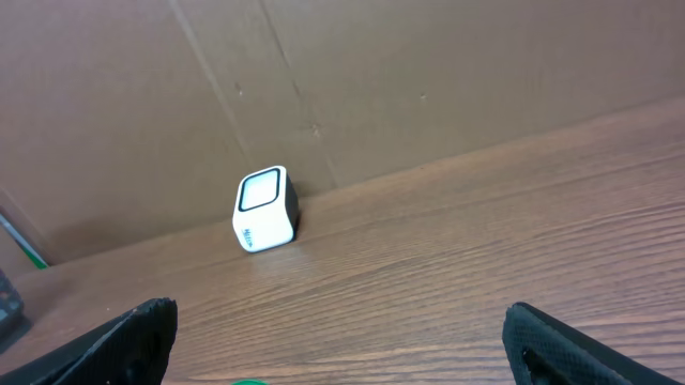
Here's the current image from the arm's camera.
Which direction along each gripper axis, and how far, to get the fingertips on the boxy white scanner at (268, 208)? Left 111 mm / down 170 mm / forward 395 mm
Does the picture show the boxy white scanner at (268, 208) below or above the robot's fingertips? Above
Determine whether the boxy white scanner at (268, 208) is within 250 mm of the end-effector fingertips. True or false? False
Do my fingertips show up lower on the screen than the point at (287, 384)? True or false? False
